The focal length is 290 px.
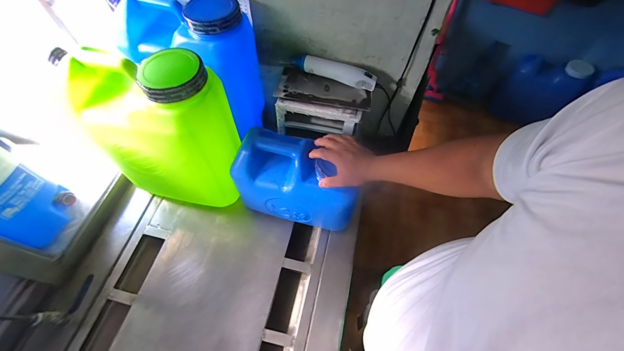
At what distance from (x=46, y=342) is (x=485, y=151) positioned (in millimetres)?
999

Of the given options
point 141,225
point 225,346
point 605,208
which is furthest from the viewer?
point 141,225

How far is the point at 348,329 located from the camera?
1307 mm

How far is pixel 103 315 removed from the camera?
0.75m

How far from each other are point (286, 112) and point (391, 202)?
963 millimetres

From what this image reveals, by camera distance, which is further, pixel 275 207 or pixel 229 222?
pixel 229 222

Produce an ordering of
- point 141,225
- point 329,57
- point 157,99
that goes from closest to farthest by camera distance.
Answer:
point 157,99 → point 329,57 → point 141,225

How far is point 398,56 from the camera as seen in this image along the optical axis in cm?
72.4

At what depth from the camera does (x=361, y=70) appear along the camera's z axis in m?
0.73

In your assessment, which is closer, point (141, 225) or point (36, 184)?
point (36, 184)

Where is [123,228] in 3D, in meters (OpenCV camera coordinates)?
(-0.546, 0.153, 0.841)

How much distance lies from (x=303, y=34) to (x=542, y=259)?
0.69 meters

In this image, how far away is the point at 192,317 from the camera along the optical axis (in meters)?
0.71

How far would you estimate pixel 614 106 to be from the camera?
0.20 metres

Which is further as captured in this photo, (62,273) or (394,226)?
(394,226)

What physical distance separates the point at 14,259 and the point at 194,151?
0.46 meters

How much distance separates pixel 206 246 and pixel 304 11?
2.167ft

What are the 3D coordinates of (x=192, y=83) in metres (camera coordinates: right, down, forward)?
(-0.220, -0.169, 0.532)

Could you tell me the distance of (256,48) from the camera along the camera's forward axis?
0.78 metres

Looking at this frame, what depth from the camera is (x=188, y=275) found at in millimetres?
771

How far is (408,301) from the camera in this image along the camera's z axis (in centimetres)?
38.2

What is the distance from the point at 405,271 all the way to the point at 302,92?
503 mm

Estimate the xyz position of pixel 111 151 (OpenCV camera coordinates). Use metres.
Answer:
(-0.447, -0.054, 0.646)
